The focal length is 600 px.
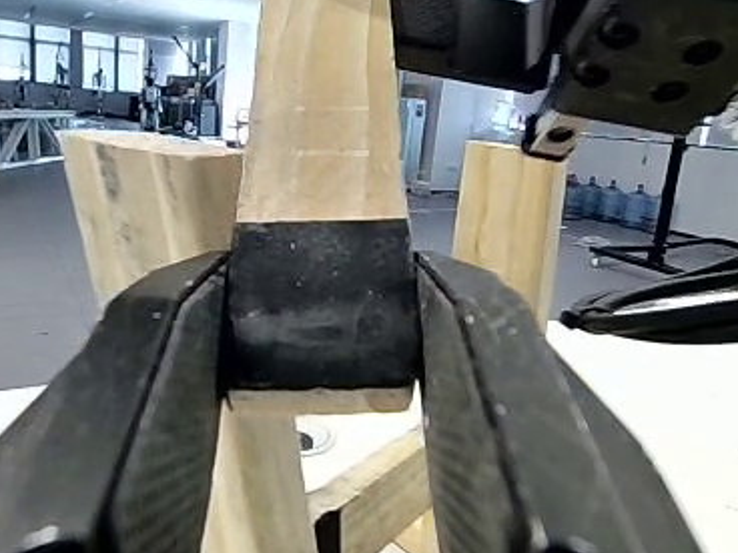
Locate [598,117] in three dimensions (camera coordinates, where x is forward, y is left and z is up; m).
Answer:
(0.161, -0.061, 0.042)

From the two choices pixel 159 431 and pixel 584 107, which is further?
pixel 584 107

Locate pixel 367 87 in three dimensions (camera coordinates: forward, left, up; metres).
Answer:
(0.116, 0.000, 0.037)

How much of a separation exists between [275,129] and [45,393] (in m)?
0.064

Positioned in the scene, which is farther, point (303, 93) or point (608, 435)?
point (303, 93)

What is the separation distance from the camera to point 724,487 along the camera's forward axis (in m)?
0.475

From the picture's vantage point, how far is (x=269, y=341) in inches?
3.54

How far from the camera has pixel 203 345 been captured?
78 millimetres

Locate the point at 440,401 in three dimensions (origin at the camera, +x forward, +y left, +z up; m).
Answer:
(0.076, -0.009, -0.015)

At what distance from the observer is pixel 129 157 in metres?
0.110

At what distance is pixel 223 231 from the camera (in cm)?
11.1

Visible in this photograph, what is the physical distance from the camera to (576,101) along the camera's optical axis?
157mm

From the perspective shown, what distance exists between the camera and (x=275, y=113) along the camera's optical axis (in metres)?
0.112

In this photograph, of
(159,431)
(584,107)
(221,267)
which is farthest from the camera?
(584,107)

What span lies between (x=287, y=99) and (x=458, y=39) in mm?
73

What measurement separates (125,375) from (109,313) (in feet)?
0.043

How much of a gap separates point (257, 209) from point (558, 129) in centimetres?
10.4

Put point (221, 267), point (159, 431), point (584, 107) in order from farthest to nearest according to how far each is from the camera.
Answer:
point (584, 107) > point (221, 267) > point (159, 431)

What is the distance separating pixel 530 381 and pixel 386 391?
1.19 inches

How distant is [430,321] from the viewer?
8.5 centimetres

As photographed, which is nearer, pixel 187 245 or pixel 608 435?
pixel 608 435

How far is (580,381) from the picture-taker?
0.066 metres

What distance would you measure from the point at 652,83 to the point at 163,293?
0.130 m
